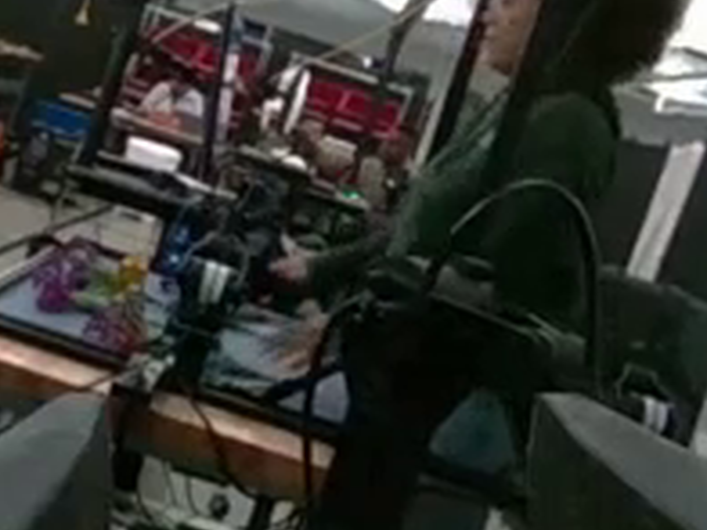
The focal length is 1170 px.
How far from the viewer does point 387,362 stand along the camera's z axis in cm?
63.9

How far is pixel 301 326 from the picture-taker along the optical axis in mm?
2318

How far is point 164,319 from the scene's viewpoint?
6.716ft

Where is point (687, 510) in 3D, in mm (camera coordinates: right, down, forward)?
(22, 17, 83)

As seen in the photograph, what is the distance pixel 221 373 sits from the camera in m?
1.886

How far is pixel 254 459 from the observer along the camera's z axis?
1.674 m

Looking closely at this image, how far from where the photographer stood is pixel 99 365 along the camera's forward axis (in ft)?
5.805

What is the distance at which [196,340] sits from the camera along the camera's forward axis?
1892mm

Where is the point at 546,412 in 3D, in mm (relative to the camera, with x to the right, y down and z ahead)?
(16, 13, 102)

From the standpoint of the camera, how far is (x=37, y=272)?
7.164ft

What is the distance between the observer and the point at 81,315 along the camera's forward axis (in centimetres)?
196.6
